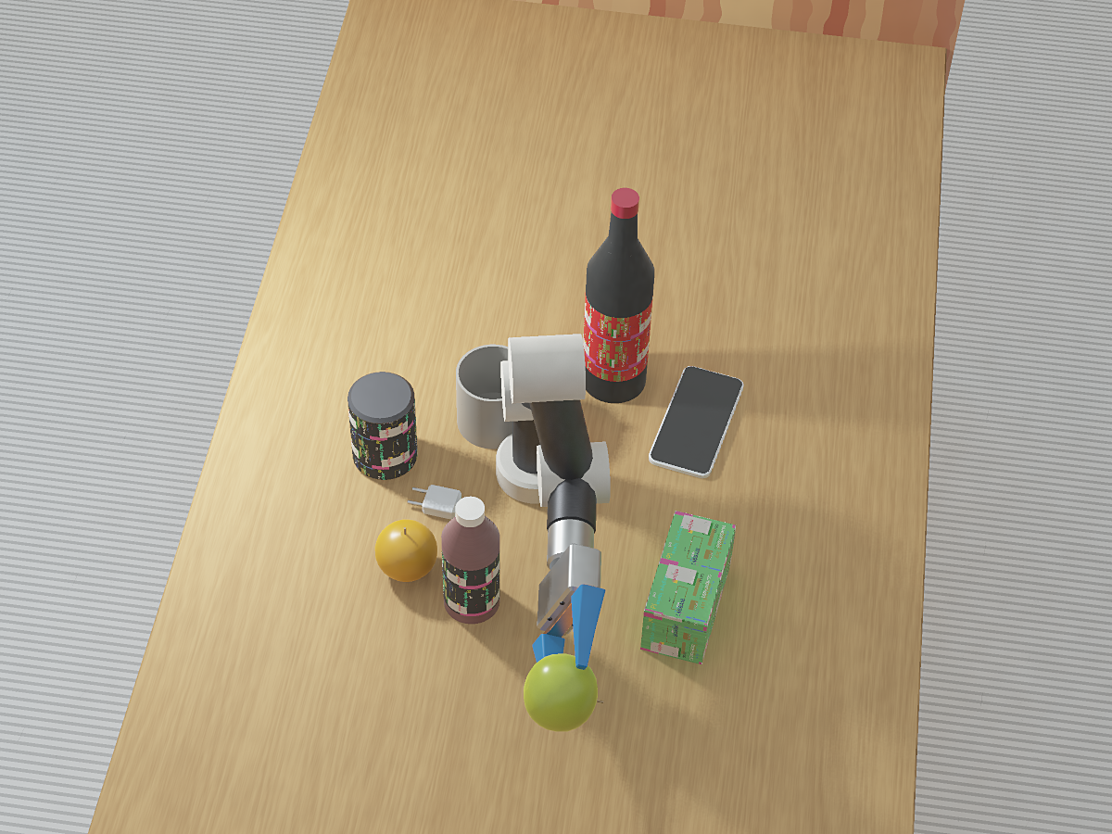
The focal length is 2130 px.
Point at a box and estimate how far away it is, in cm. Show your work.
Position in the image: (688, 587)
Edge pixels: (667, 656), (706, 518)
Apparent size = √((706 - 667)² + (656 - 518)²) = 143 px
Actual size ≈ 15.3 cm
Distance = focal length × actual size / apparent size = 2130 × 15.3 / 143 = 227.9 cm
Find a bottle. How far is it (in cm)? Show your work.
Position in the image: (618, 308)
Edge pixels: (585, 293), (652, 298)
Apparent size = √((652 - 585)² + (298 - 293)²) = 67 px
Actual size ≈ 7.4 cm
Distance = focal length × actual size / apparent size = 2130 × 7.4 / 67 = 235.3 cm
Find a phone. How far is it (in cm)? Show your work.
Position in the image: (696, 422)
Edge pixels: (666, 410), (725, 433)
Apparent size = √((725 - 666)² + (433 - 410)²) = 63 px
Actual size ≈ 7.3 cm
Distance = focal length × actual size / apparent size = 2130 × 7.3 / 63 = 246.8 cm
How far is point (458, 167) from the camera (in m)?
2.727
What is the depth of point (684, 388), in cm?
249.1
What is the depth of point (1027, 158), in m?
3.747
